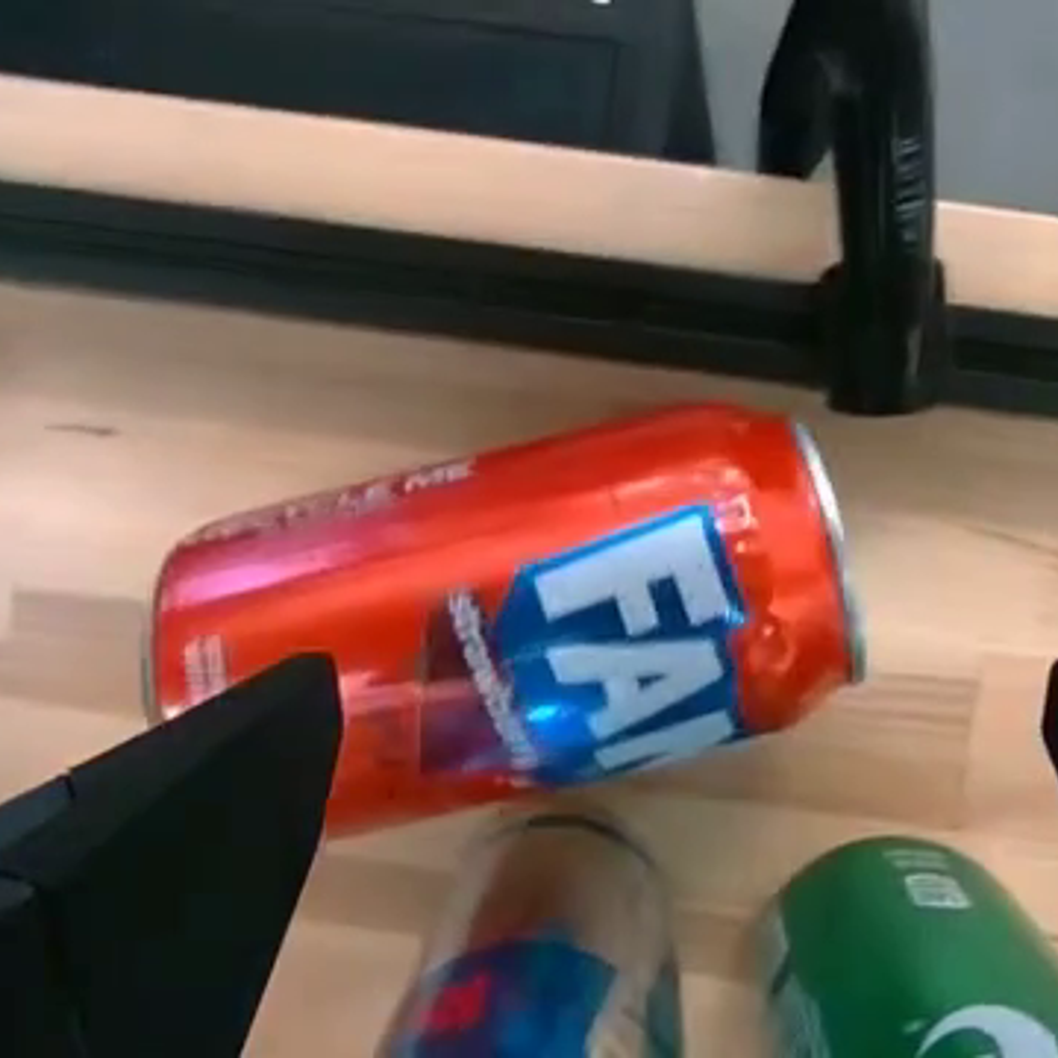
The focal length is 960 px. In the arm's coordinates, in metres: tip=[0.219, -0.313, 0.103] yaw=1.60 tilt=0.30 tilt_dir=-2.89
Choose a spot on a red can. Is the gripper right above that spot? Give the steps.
Red can: at (524, 630)
Going straight down, the gripper lands at: (712, 636)
Offset right in the image ≈ -0.029 m
Offset up in the image ≈ 0.001 m
Image right, in the arm's axes = (cos(yaw), sin(yaw)) = (cos(1.60), sin(1.60)) = (-0.029, 1.000)
Image up, in the arm's axes = (-sin(yaw), cos(yaw)) = (-1.000, -0.029)
Move = offset right * image right + offset up * image up = -0.029 * (-0.029, 1.000) + 0.001 * (-1.000, -0.029) = (0.000, -0.029) m
Goal = tip + move = (0.219, -0.313) + (0.000, -0.029) = (0.219, -0.342) m
Length of the move = sqrt(0.000^2 + (-0.029)^2) = 0.029 m
Lined up (within 0.02 m)? 0.029 >= 0.02, so no
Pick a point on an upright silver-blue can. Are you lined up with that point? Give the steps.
Upright silver-blue can: at (536, 941)
Going straight down, the gripper lands at: (712, 636)
Offset right in the image ≈ -0.030 m
Offset up in the image ≈ -0.055 m
Image right, in the arm's axes = (cos(yaw), sin(yaw)) = (cos(1.60), sin(1.60)) = (-0.029, 1.000)
Image up, in the arm's axes = (-sin(yaw), cos(yaw)) = (-1.000, -0.029)
Move = offset right * image right + offset up * image up = -0.030 * (-0.029, 1.000) + (-0.055) * (-1.000, -0.029) = (0.056, -0.028) m
Goal = tip + move = (0.219, -0.313) + (0.056, -0.028) = (0.275, -0.341) m
Length of the move = sqrt(0.056^2 + (-0.028)^2) = 0.063 m
Lined up (within 0.02 m)? 0.063 >= 0.02, so no
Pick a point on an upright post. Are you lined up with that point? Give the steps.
Upright post: at (874, 207)
Going straight down, the gripper lands at: (712, 636)
Offset right in the image ≈ 0.029 m
Offset up in the image ≈ 0.072 m
Image right, in the arm's axes = (cos(yaw), sin(yaw)) = (cos(1.60), sin(1.60)) = (-0.029, 1.000)
Image up, in the arm's axes = (-sin(yaw), cos(yaw)) = (-1.000, -0.029)
Move = offset right * image right + offset up * image up = 0.029 * (-0.029, 1.000) + 0.072 * (-1.000, -0.029) = (-0.073, 0.027) m
Goal = tip + move = (0.219, -0.313) + (-0.073, 0.027) = (0.146, -0.286) m
Length of the move = sqrt((-0.073)^2 + 0.027^2) = 0.078 m
Lined up (within 0.02 m)? 0.078 >= 0.02, so no
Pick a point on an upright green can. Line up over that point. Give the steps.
Upright green can: at (933, 956)
Going straight down, the gripper lands at: (712, 636)
Offset right in the image ≈ 0.040 m
Offset up in the image ≈ -0.062 m
Image right, in the arm's axes = (cos(yaw), sin(yaw)) = (cos(1.60), sin(1.60)) = (-0.029, 1.000)
Image up, in the arm's axes = (-sin(yaw), cos(yaw)) = (-1.000, -0.029)
Move = offset right * image right + offset up * image up = 0.040 * (-0.029, 1.000) + (-0.062) * (-1.000, -0.029) = (0.061, 0.042) m
Goal = tip + move = (0.219, -0.313) + (0.061, 0.042) = (0.280, -0.271) m
Length of the move = sqrt(0.061^2 + 0.042^2) = 0.074 m
Lined up to begin with (within 0.02 m)? 0.074 >= 0.02, so no
